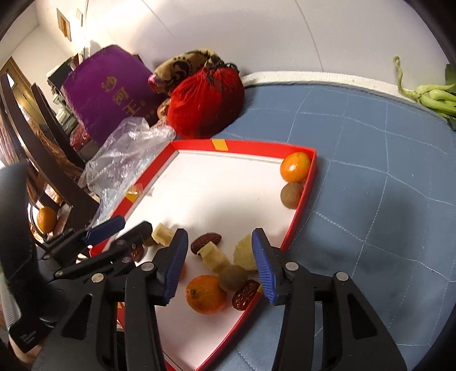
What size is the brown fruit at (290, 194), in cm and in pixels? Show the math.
Real span ≈ 2.4 cm
Edge pixels: (286, 207), (295, 182)
Span in pixels = √((295 - 286)² + (207 - 182)²) = 27 px
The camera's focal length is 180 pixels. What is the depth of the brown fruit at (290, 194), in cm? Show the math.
Distance from the camera = focal length × real span / span in pixels = 180 × 2.4 / 27 = 16.0 cm
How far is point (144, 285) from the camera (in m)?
0.06
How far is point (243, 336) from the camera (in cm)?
10.5
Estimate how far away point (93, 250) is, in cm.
23.5
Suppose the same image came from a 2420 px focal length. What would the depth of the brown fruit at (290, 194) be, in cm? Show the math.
Distance from the camera = focal length × real span / span in pixels = 2420 × 2.4 / 27 = 215.1 cm
